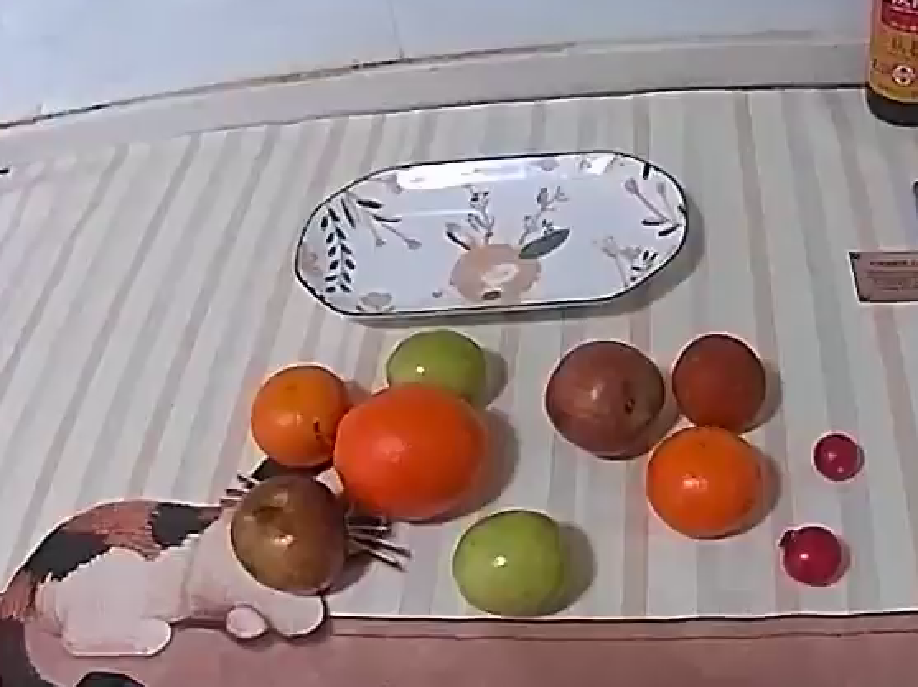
Query: Which would you need a smaller bag to carry, the green apple at (515, 552) or the oval plate at (496, 233)?
Result: The green apple.
Query: For the sentence 'the oval plate at (496, 233) is ___ than the green apple at (515, 552)', which word would give a wrong statement, smaller or bigger?
Result: Smaller.
